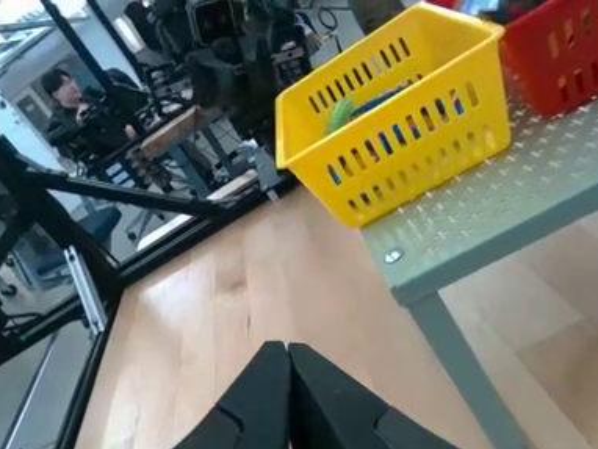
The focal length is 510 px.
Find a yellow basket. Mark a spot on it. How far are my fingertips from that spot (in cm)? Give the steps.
Where the fingertips would meet: pixel (293, 366), depth ≈ 10.9 cm
Yellow basket: pixel (435, 130), depth ≈ 24.0 cm
Forward = object depth - fingertip depth = 24.0 - 10.9 = 13.1 cm
Right of the fingertips ≈ 8.0 cm
Down from the fingertips ≈ -8.9 cm
Straight-line distance = √(forward² + right² + down²) = √(13.1² + 8.0² + (-8.9)²) = 17.7 cm
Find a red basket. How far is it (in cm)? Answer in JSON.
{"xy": [584, 44], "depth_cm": 22.5}
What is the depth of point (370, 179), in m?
0.254
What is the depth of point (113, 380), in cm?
61.2
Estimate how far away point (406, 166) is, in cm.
25.1
